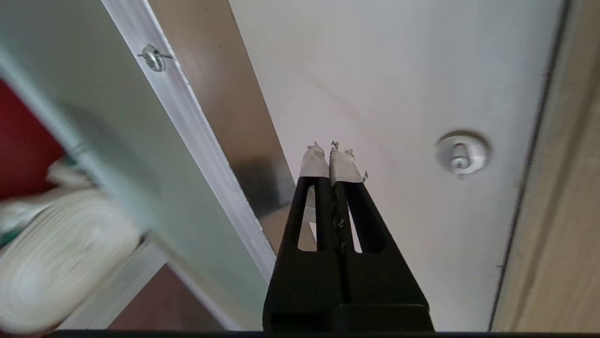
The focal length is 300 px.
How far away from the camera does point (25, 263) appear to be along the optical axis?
1.789ft

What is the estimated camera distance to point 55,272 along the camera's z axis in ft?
1.915

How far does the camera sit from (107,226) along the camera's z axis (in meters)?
0.641

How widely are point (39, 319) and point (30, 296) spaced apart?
0.050 m

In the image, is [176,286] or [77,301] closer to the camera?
[77,301]

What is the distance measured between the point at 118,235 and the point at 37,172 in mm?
214

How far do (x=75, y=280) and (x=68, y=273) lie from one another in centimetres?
2.0

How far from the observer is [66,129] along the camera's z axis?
20.08 inches

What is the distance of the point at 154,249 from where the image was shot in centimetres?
71.1

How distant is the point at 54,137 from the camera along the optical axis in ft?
2.148

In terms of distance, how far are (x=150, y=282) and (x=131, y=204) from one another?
209mm

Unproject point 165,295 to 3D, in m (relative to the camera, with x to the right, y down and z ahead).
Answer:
(-0.342, 0.311, 0.754)

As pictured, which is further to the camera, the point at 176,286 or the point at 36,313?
the point at 176,286

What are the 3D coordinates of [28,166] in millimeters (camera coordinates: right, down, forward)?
(-570, -8, 627)

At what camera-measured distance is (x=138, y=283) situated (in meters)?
0.689

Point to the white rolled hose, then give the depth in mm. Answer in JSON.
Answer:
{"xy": [56, 258], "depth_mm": 580}

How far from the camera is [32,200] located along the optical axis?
565 mm
